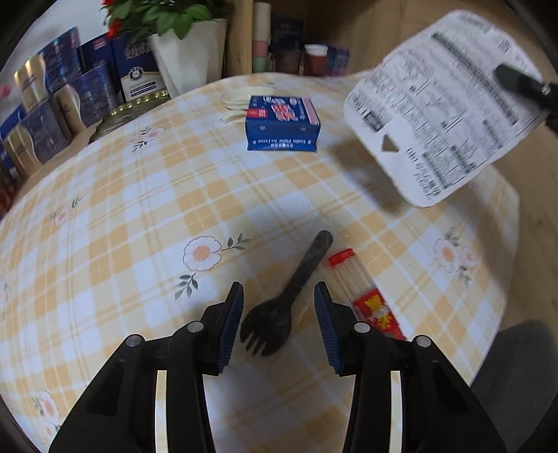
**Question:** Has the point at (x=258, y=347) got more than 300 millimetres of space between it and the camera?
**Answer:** No.

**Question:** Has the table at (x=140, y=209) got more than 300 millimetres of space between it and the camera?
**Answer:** No.

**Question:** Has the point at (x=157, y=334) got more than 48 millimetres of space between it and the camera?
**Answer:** Yes.

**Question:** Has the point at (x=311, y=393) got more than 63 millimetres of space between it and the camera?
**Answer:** Yes.

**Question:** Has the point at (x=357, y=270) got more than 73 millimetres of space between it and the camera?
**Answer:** Yes.

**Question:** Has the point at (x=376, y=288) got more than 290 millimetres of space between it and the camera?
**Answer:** No.

